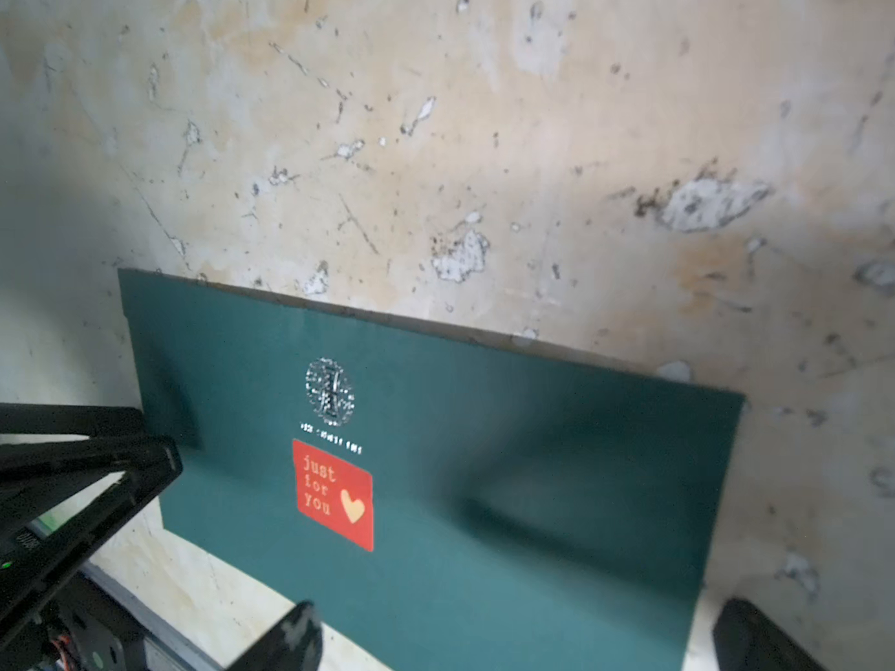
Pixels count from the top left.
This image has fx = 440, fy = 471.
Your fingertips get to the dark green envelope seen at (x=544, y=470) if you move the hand 9 millimeters to the right, 22 millimeters up and 23 millimeters forward.
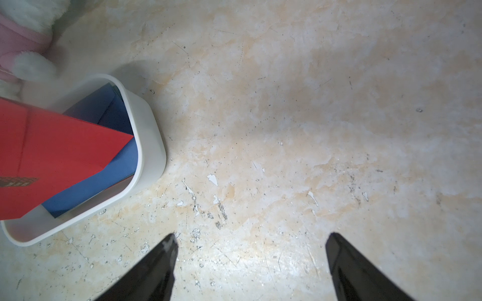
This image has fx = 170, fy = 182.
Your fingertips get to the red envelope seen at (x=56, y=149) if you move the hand 198 millimeters to the left, 8 millimeters up and 90 millimeters forward.
